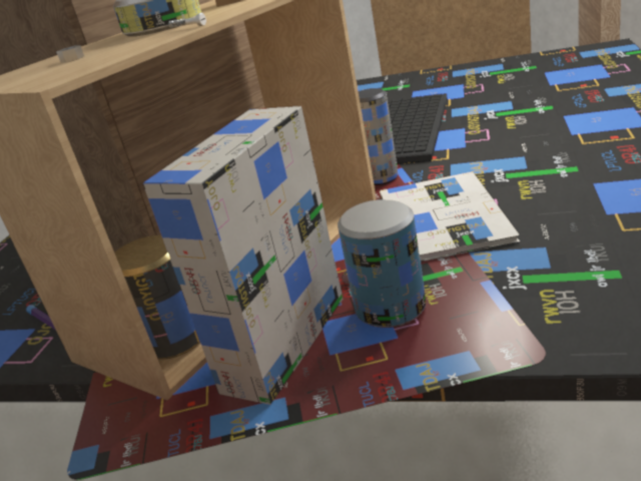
Prompt: Depth reading at the nut at (70, 54)? Report lengths in inches. Use a full sentence.
Response: The nut at (70, 54) has a depth from the camera of 21.7 inches.

Prompt: So how far away from us is the book at (454, 215) in this picture? Report lengths in inches. Use a full sentence.
Response: In camera coordinates, the book at (454, 215) has a depth of 30.4 inches.

Prompt: Where along the depth axis is the can at (379, 135), counting from the camera? Report lengths in inches. Use a full sentence.
Response: The z-distance from the camera to the can at (379, 135) is 34.6 inches.

Prompt: how far apart point (3, 316) and the book at (454, 215)
Report lengths in inches. Use a full sentence.
Response: distance from point (3, 316) to the book at (454, 215) is roughly 23.5 inches

Prompt: Which sits in front relative to the camera, point (180, 369) or the box at (249, 249)? Use a full sentence.
Response: Comparing point (180, 369) with the box at (249, 249), the nearer to the camera is the box at (249, 249).

Prompt: How far back from the lens is point (3, 316)? Report lengths in inches. Tell me briefly.
Response: From the lens, point (3, 316) is about 31.3 inches away.

